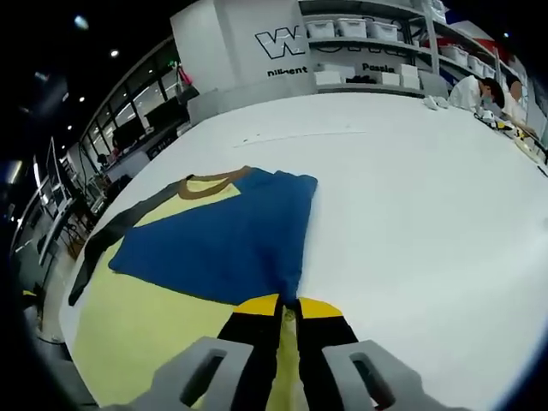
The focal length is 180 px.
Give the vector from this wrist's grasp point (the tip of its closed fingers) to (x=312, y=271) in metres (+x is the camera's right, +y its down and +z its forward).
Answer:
(0.012, -0.010, 0.011)

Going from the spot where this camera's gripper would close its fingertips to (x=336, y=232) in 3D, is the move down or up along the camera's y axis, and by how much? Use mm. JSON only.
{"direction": "up", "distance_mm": 38}

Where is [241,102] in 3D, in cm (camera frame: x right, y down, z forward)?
(-24.7, -66.3, 90.5)

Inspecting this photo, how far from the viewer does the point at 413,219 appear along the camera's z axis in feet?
0.486

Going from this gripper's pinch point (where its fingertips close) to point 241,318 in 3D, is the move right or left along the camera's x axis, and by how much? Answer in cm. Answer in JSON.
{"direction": "left", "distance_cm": 3.2}

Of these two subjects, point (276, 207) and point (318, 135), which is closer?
point (276, 207)

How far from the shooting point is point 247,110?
0.739 m

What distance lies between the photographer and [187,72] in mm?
1571

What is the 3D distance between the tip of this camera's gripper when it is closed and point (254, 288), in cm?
3.3

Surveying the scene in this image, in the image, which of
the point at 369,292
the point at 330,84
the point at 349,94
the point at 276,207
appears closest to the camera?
the point at 369,292

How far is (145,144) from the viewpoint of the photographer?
1450mm

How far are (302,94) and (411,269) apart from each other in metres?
2.521

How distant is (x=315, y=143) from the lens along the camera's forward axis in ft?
1.003

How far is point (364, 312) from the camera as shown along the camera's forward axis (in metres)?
0.104

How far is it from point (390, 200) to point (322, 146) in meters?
0.163

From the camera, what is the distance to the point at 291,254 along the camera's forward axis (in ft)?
0.465

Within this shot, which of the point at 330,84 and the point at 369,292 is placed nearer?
the point at 369,292

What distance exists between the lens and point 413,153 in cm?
23.1

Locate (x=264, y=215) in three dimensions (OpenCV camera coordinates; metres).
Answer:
(-0.019, 0.001, 0.179)

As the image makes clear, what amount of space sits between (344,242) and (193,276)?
5.55 inches

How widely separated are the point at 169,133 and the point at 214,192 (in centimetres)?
221.1

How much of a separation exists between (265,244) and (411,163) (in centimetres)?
23.7

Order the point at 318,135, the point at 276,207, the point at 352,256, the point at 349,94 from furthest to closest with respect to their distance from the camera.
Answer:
the point at 349,94, the point at 318,135, the point at 276,207, the point at 352,256

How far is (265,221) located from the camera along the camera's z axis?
173 millimetres

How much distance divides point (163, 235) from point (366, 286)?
0.743ft

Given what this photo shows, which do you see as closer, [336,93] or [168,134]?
[336,93]

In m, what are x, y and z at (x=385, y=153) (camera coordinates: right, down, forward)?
(0.161, -0.095, 0.241)
